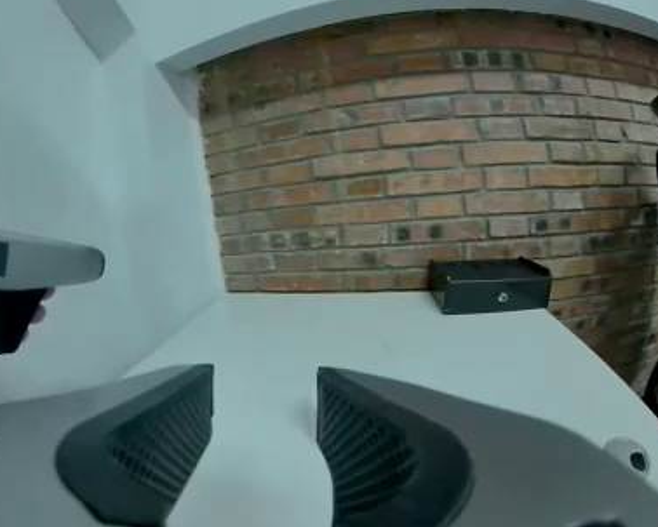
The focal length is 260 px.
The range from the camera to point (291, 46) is fifty-five centimetres.
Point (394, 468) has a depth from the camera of seven centimetres.
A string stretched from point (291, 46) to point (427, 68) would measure thirty-four centimetres.
